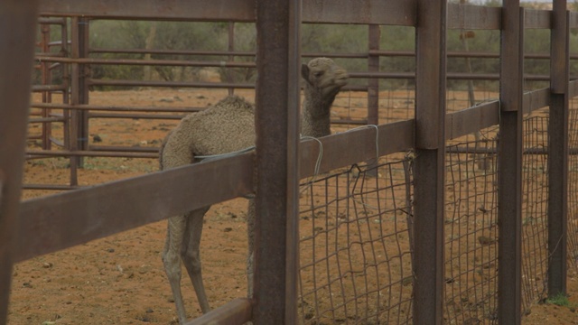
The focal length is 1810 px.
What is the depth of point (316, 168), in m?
6.004
